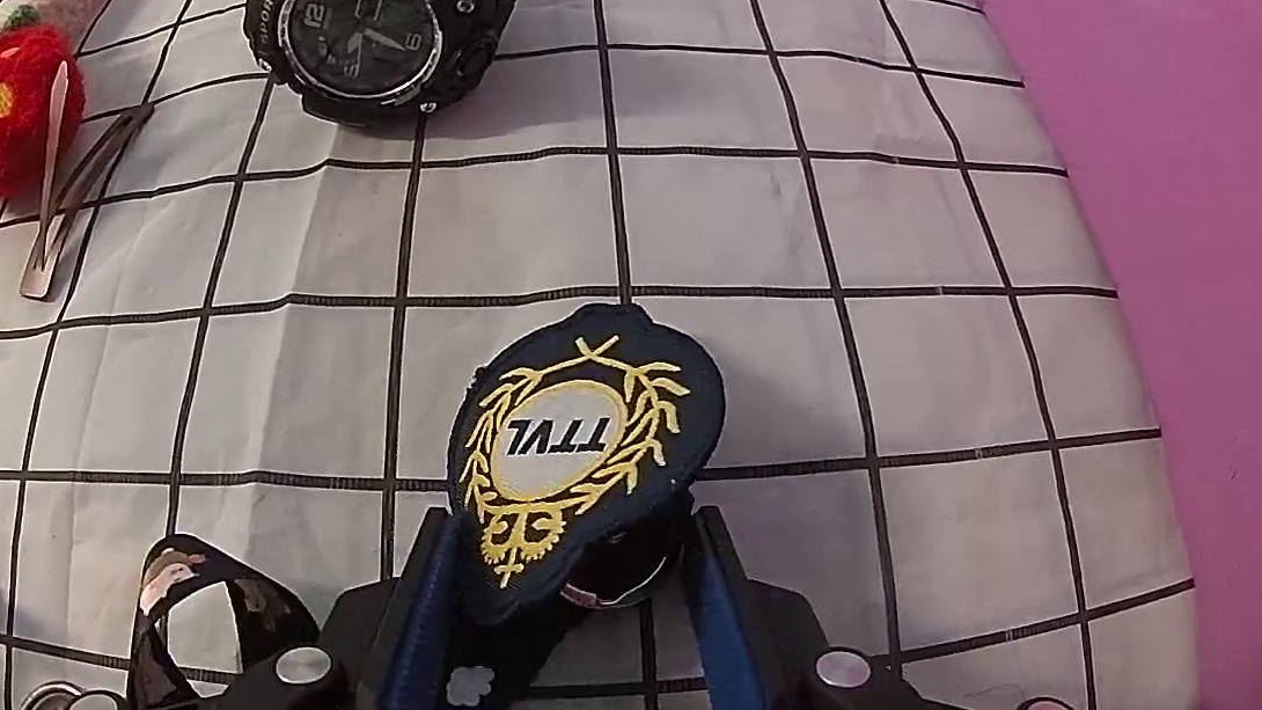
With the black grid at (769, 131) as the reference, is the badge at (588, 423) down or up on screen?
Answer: down
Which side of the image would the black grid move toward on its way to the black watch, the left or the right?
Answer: left
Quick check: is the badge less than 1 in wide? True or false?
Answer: false
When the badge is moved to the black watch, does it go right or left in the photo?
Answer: left
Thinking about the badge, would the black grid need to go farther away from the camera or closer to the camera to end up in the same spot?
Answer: closer
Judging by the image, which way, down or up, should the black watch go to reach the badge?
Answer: down
